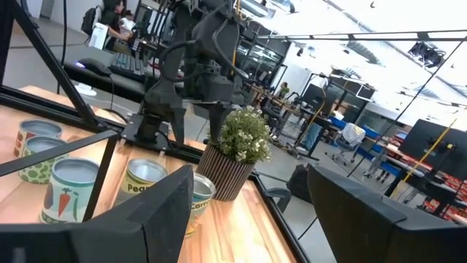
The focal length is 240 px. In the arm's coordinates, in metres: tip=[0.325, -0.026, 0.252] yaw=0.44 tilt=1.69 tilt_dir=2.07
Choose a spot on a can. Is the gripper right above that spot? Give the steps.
Can: pixel (201, 188)
Going straight down, the gripper lands: below the picture
Offset right in the picture ≈ 0.005 m
Offset up in the picture ≈ 0.280 m
Picture right, in the arm's axes = (cos(yaw), sin(yaw)) = (cos(0.44), sin(0.44)) = (0.905, 0.426)
Picture up, in the arm's axes = (-sin(yaw), cos(yaw)) = (-0.426, 0.905)
Move = offset right × picture right + offset up × picture up = 0.005 × (0.905, 0.426) + 0.280 × (-0.426, 0.905) = (-0.115, 0.256) m
New position = tip + move = (0.325, -0.026) + (-0.115, 0.256) = (0.210, 0.230) m
Length of the move = √((-0.115)² + 0.256²) = 0.281 m
Lined up (within 0.02 m)? 0.281 ≥ 0.02, so no
